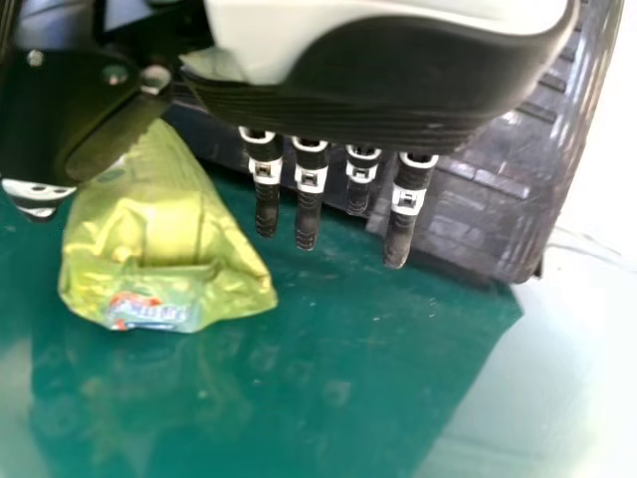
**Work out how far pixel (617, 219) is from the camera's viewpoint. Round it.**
Its depth is about 48 cm.

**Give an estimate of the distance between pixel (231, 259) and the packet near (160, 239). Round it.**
Somewhere around 2 cm.

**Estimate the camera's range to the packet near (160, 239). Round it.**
I'd say 9 cm.

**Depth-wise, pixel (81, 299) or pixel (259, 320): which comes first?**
Pixel (81, 299) is closer.

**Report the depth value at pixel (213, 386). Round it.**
The depth is 9 cm.

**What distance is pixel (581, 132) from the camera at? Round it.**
17 cm or so.

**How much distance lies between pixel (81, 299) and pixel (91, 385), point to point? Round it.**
That's roughly 2 cm.

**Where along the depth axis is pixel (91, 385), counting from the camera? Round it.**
Close to 7 cm.

